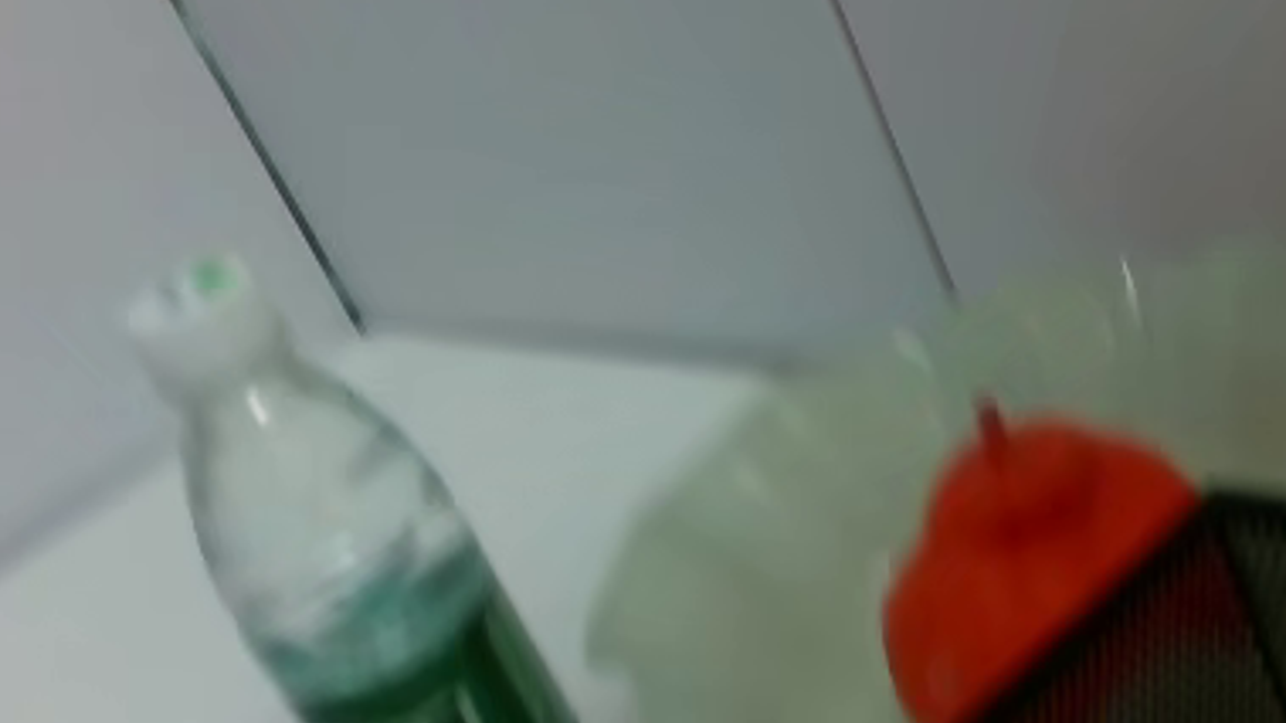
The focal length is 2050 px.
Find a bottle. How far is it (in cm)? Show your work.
Pixel: (344, 561)
Edges: (257, 653), (467, 528)
Apparent span = √((467 − 257)² + (653 − 528)²) = 244 px
True span ≈ 5.7 cm
Distance from the camera = focal length × true span / apparent span = 2050 × 5.7 / 244 = 47.9 cm
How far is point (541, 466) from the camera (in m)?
0.753
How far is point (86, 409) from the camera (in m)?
0.907
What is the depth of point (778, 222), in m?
0.689
